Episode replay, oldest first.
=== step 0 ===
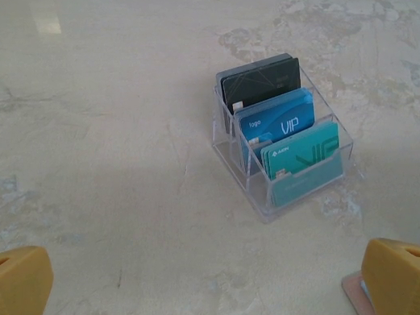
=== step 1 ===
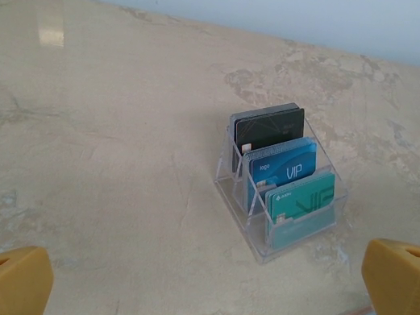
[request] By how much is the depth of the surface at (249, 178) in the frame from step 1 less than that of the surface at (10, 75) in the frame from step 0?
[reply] 5.5 centimeters
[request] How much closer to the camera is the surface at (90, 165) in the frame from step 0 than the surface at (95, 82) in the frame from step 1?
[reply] 7.7 centimeters
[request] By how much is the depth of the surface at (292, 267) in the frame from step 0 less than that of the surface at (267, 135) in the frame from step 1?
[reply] 4.3 centimeters
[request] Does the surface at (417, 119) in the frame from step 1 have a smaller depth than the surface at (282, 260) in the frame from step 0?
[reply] no
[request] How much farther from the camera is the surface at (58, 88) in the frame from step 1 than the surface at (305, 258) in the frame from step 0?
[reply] 7.1 centimeters
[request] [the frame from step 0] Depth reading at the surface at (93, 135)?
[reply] 31.3 centimeters
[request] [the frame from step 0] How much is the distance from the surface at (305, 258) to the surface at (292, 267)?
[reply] 1.5 centimeters
